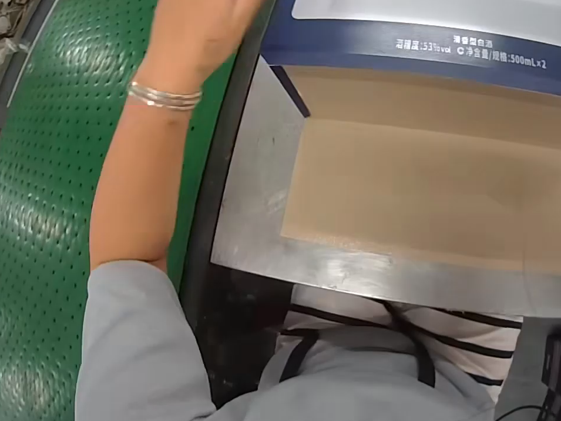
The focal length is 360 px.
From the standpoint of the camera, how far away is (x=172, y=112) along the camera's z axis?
285 mm

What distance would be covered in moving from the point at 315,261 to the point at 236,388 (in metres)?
0.297

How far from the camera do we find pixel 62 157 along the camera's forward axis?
63.8 centimetres

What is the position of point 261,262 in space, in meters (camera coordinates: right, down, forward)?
(-0.024, 0.066, 0.454)

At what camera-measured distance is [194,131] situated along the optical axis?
515mm

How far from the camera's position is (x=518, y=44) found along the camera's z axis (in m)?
0.245

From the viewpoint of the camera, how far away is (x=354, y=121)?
442mm

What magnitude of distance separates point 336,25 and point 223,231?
298mm

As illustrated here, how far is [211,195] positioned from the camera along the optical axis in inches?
19.54

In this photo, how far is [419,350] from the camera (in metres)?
0.452

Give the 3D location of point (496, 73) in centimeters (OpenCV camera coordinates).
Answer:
(18.8, -11.9, 25.9)

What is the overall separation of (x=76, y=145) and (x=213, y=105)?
13.04 inches

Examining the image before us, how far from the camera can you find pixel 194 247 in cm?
48.7

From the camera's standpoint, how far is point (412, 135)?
1.373ft

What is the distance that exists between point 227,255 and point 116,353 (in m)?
0.231

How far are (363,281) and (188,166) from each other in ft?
0.952

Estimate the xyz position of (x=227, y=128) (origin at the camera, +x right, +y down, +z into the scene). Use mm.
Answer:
(-78, -117, 506)

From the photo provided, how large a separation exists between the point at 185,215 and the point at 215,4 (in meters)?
0.309
